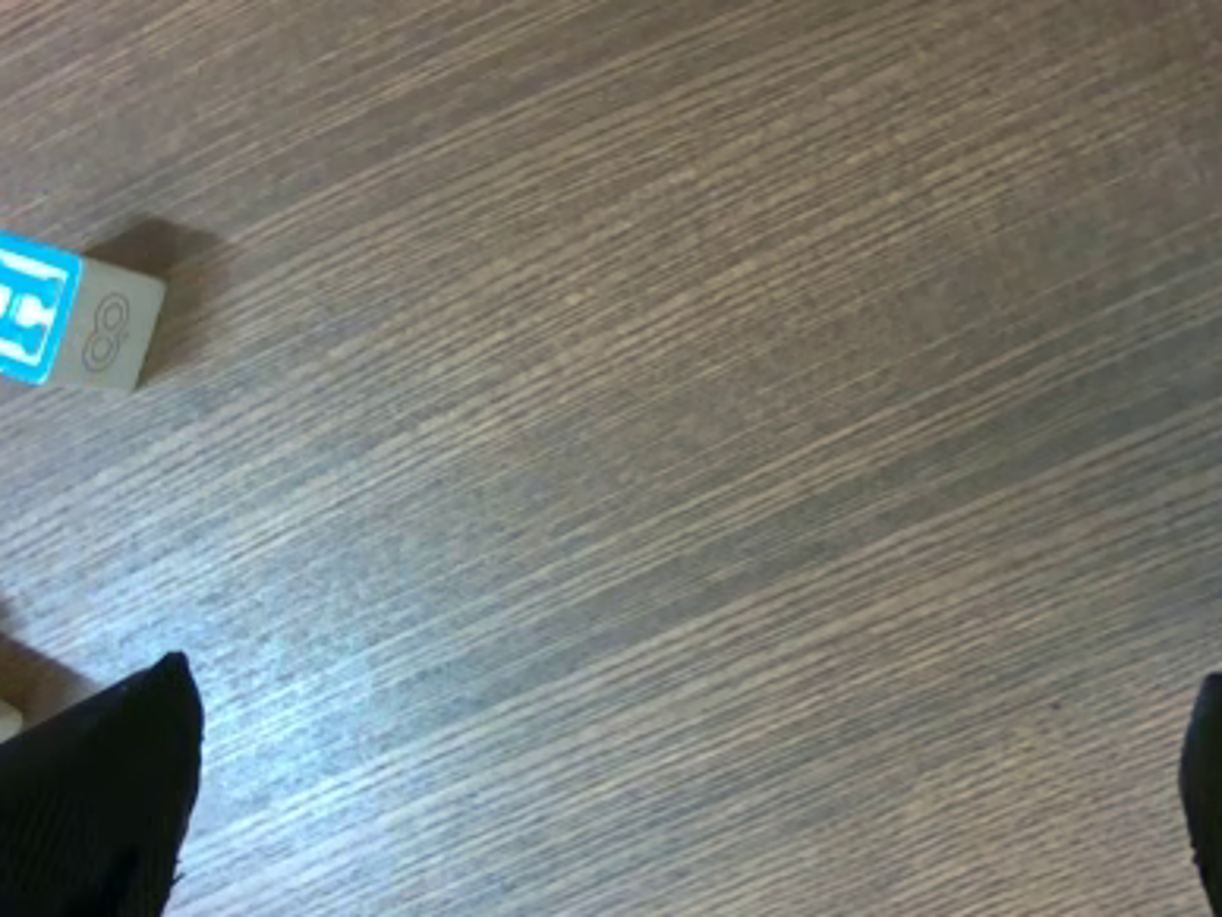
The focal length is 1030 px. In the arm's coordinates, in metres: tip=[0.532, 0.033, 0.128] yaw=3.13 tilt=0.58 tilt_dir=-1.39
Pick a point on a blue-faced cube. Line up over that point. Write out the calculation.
Blue-faced cube: pixel (55, 313)
Spot straight below the gripper: (770, 591)
Offset right in the picture ~ -0.159 m
Offset up in the picture ~ 0.060 m
Picture right, in the arm's axes = (cos(yaw), sin(yaw)) = (cos(3.13), sin(3.13)) = (-1.000, 0.012)
Picture up, in the arm's axes = (-sin(yaw), cos(yaw)) = (-0.012, -1.000)
Move = offset right * picture right + offset up * picture up = -0.159 * (-1.000, 0.012) + 0.060 * (-0.012, -1.000) = (0.158, -0.062) m
Goal = tip + move = (0.532, 0.033) + (0.158, -0.062) = (0.690, -0.029) m
Length of the move = sqrt(0.158**2 + (-0.062)**2) = 0.170 m
Lined up already (within 0.02 m)? 0.170 >= 0.02, so no
